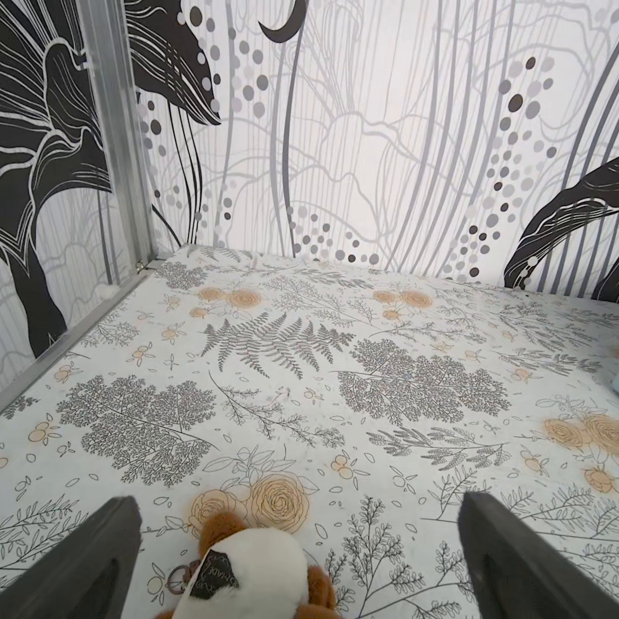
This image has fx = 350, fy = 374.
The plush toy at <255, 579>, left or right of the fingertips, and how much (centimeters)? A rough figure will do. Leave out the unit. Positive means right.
-2
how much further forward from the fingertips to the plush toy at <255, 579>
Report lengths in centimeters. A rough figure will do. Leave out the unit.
3
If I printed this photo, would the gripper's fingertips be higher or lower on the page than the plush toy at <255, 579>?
higher
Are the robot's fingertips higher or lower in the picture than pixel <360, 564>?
higher
